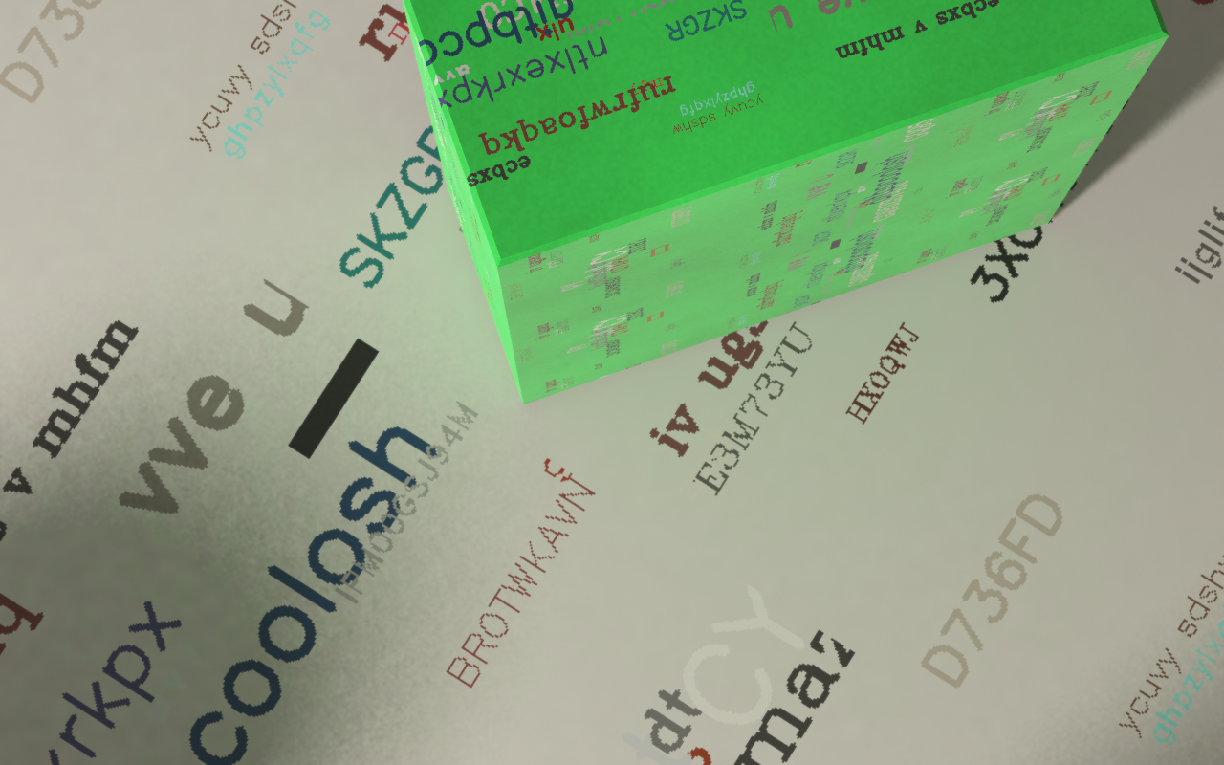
[request] whether the spot at 757,693 is farther from the viewer than the box @ 749,152
Return a boolean.
[reply] true
[request] Are the camera and the spot at 692,113 separated by more than 10 inches? Return a boolean.
[reply] true
[request] Estimate, in the real 3D scene, the distance from the spot at 137,499 to the box @ 749,152. No need to be exact.
[reply] 7 inches
[request] how far the spot at 596,352 from the spot at 573,116
No need to be exact.
[reply] 5 inches
[request] What's the depth to the spot at 536,308? No need to be exact.
[reply] 23 inches
[request] Where along the depth axis is the spot at 801,396, counting from the camera? No need to be exact.
[reply] 27 inches
[request] what is distance of the spot at 137,499 to the camera
No need to be exact.
[reply] 27 inches
